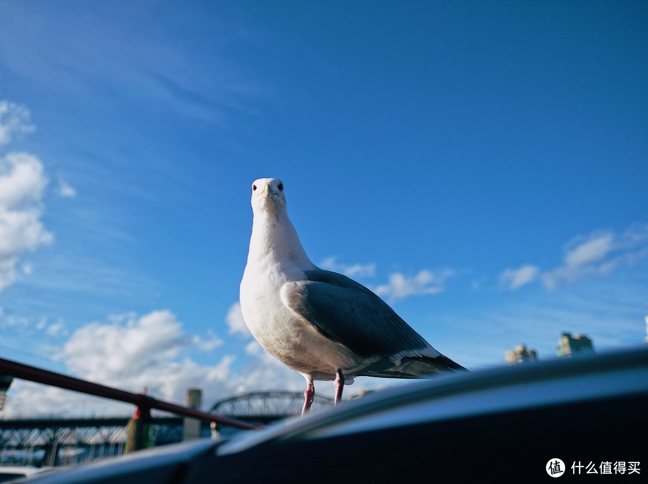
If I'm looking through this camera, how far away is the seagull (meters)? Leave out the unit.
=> 0.863
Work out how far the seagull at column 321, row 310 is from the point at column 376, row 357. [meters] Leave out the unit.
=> 0.120
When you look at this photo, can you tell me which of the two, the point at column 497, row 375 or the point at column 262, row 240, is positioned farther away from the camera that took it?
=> point at column 262, row 240
